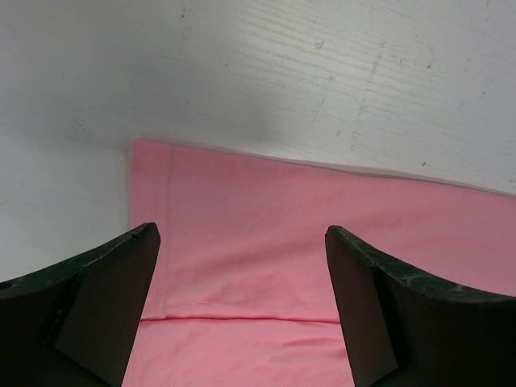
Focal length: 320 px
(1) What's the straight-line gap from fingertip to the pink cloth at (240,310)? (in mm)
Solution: 130mm
